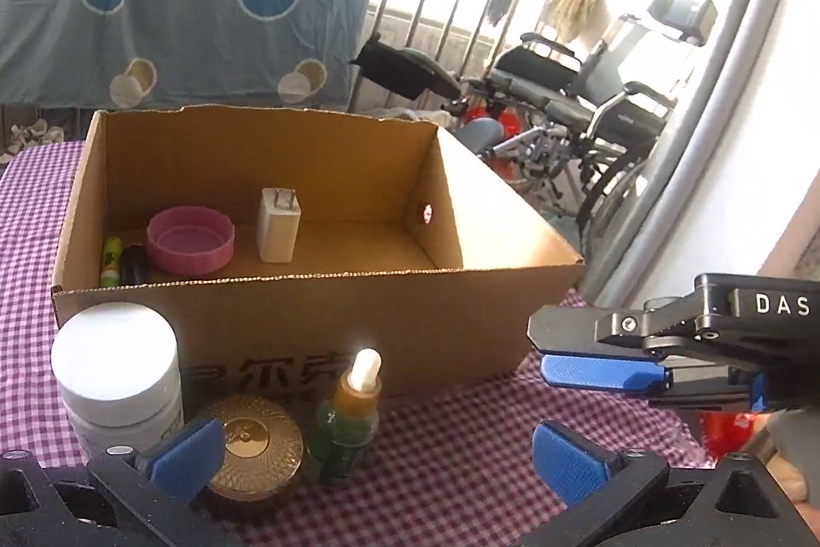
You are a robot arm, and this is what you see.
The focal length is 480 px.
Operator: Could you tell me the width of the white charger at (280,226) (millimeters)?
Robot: approximately 30 millimeters
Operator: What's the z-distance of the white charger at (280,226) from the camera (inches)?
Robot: approximately 13 inches
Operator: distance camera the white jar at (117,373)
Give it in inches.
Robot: approximately 6 inches
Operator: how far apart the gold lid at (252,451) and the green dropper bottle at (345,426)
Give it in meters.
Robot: approximately 0.05 meters
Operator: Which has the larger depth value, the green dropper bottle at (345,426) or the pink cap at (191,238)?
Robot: the pink cap
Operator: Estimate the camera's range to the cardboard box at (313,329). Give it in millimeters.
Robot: approximately 230 millimeters
